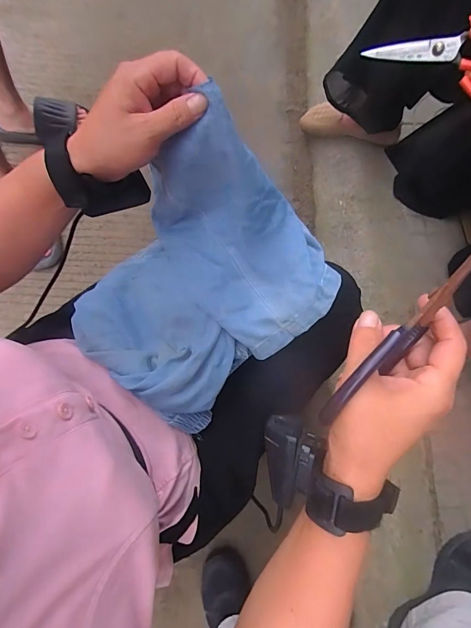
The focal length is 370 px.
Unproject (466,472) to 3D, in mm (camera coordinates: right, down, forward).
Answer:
(481, 331, 760)

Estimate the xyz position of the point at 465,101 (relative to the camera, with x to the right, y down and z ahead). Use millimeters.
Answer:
(487, -451, 774)

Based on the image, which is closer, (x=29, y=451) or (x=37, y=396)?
(x=29, y=451)

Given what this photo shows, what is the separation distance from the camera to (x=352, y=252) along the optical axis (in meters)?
0.882

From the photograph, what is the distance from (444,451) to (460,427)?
0.063 meters

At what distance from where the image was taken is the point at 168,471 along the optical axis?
40.8cm

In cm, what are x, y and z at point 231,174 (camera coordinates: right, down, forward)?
(-0.3, -13.2, 34.5)

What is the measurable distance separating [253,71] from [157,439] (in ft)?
3.887

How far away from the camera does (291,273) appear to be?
40.9 centimetres

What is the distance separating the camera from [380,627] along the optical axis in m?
0.728

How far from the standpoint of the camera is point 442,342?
0.820 feet

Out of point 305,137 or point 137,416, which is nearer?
point 137,416

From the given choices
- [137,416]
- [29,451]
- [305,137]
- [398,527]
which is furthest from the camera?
[305,137]

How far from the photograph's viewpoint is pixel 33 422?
0.836 ft

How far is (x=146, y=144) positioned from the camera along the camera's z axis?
29.7 centimetres

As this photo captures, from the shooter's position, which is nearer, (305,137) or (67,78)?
(305,137)

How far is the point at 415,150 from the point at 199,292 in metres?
0.758

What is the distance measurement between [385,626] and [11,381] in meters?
0.861

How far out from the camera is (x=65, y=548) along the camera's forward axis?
0.730ft

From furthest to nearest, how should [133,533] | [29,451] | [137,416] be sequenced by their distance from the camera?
[137,416] > [133,533] > [29,451]

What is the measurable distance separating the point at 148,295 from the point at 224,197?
147mm

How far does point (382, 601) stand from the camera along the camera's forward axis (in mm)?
738

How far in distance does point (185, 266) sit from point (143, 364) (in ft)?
0.401
